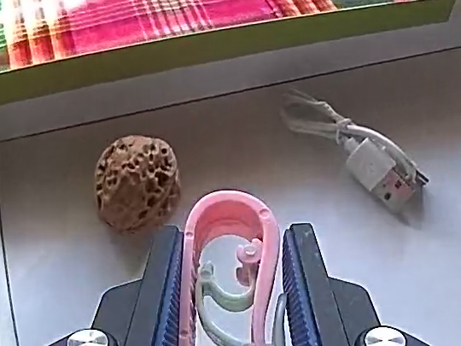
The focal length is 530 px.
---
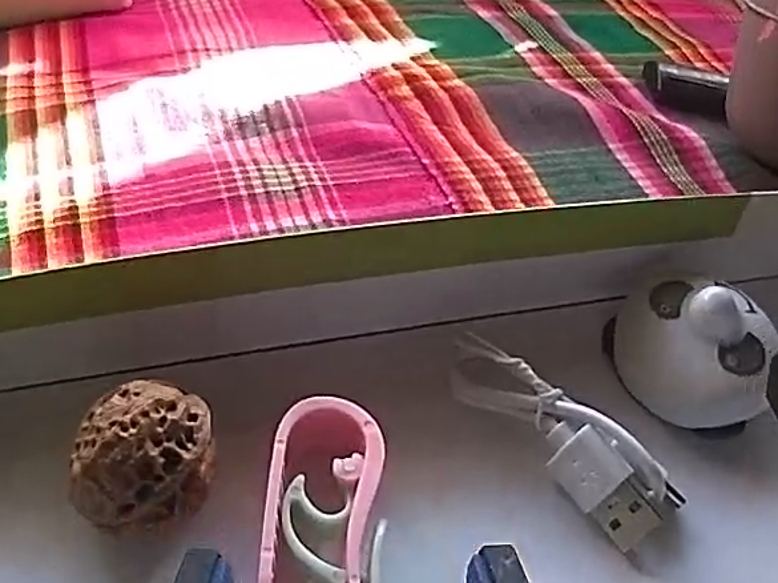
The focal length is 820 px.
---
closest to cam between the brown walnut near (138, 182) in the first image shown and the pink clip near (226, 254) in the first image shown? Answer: The pink clip.
